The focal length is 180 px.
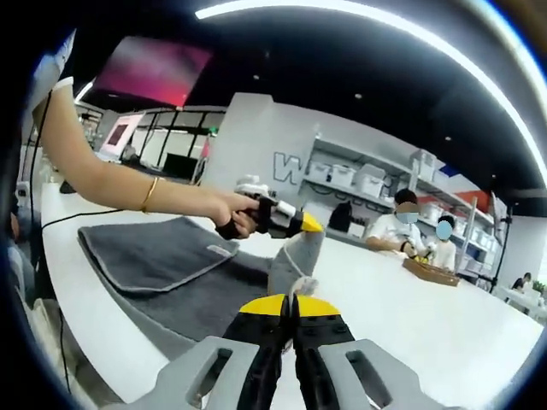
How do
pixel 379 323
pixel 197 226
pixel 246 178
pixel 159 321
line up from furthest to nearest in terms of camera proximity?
pixel 197 226 > pixel 246 178 > pixel 379 323 > pixel 159 321

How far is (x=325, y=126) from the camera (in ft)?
10.140

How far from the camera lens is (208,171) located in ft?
10.602

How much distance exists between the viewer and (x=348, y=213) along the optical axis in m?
2.767

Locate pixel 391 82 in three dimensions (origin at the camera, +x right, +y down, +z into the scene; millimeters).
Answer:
(1529, -1860, 1710)

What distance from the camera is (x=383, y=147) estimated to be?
115.33 inches

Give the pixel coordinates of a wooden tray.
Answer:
[434, 273]

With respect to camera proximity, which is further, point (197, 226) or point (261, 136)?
point (261, 136)

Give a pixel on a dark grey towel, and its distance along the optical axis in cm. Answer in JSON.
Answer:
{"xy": [157, 254], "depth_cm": 26.2}

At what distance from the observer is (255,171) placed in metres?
3.276

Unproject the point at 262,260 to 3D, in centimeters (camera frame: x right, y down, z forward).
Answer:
(-5.0, 11.8, 43.6)

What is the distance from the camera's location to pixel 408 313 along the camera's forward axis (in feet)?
1.013

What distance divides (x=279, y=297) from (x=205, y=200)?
22.3 centimetres

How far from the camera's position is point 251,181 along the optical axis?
0.371m

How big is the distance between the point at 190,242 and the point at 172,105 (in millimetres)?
692

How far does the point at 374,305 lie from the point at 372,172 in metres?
2.410

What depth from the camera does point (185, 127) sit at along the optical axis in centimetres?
396.9

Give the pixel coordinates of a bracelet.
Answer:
(149, 195)

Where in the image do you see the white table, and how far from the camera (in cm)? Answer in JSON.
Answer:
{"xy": [402, 316], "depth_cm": 29.1}

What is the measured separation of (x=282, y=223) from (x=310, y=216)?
60 millimetres

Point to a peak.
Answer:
(293, 254)

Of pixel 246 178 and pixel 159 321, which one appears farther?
pixel 246 178
